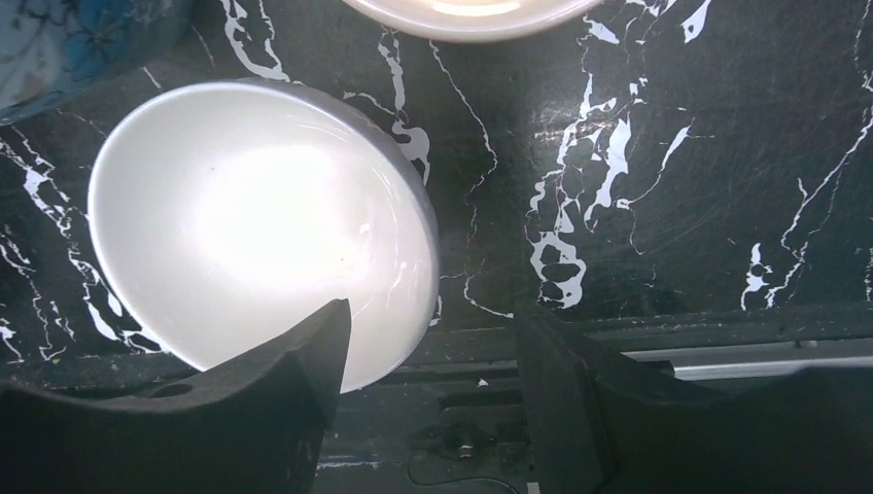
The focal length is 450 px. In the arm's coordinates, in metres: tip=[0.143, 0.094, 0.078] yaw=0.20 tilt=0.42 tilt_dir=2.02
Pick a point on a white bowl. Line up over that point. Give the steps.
White bowl: at (262, 215)
Spot straight below the gripper: (415, 299)
Error right in the image ≈ -0.074 m
Error up in the image ≈ 0.010 m
Image right, in the arm's axes = (cos(yaw), sin(yaw)) = (cos(0.20), sin(0.20)) = (0.980, 0.199)
Image up, in the arm's axes = (-sin(yaw), cos(yaw)) = (-0.199, 0.980)
Move = error right * image right + error up * image up = -0.074 * (0.980, 0.199) + 0.010 * (-0.199, 0.980) = (-0.075, -0.005) m
New position = tip + move = (0.143, 0.094) + (-0.075, -0.005) = (0.068, 0.089) m
Distance to move = sqrt((-0.075)^2 + (-0.005)^2) = 0.075 m
Lined up to begin with (within 0.02 m)? 0.075 >= 0.02, so no
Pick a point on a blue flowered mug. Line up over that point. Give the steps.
Blue flowered mug: at (74, 41)
Spot straight below the gripper: (415, 299)
Error right in the image ≈ -0.080 m
Error up in the image ≈ 0.079 m
Image right, in the arm's axes = (cos(yaw), sin(yaw)) = (cos(0.20), sin(0.20)) = (0.980, 0.199)
Image up, in the arm's axes = (-sin(yaw), cos(yaw)) = (-0.199, 0.980)
Move = error right * image right + error up * image up = -0.080 * (0.980, 0.199) + 0.079 * (-0.199, 0.980) = (-0.094, 0.061) m
New position = tip + move = (0.143, 0.094) + (-0.094, 0.061) = (0.049, 0.155) m
Distance to move = sqrt((-0.094)^2 + 0.061^2) = 0.112 m
Lined up to begin with (within 0.02 m)? 0.112 >= 0.02, so no
